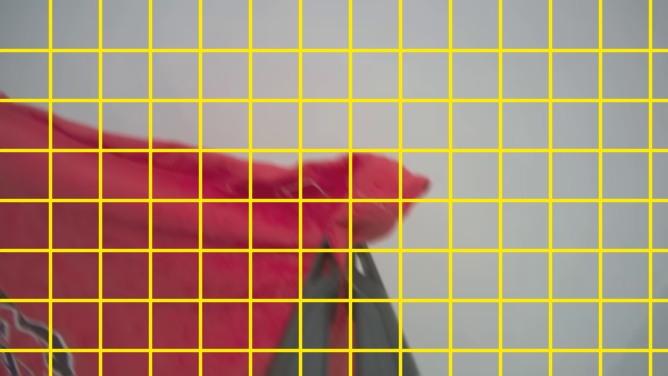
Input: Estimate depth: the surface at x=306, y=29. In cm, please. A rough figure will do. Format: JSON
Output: {"result_cm": 31}
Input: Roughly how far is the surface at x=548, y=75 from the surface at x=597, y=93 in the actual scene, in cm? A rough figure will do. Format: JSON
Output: {"result_cm": 6}
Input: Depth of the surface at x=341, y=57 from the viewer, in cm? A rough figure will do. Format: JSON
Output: {"result_cm": 31}
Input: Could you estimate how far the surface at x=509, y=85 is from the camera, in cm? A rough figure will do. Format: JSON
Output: {"result_cm": 30}
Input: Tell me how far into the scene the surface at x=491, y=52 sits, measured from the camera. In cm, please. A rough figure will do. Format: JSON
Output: {"result_cm": 30}
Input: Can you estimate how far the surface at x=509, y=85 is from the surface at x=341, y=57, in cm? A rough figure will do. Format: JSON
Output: {"result_cm": 19}
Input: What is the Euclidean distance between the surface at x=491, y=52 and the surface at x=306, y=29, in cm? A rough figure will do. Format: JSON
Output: {"result_cm": 21}
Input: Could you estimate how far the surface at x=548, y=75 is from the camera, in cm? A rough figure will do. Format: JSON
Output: {"result_cm": 30}
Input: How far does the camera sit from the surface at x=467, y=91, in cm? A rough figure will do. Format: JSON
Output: {"result_cm": 31}
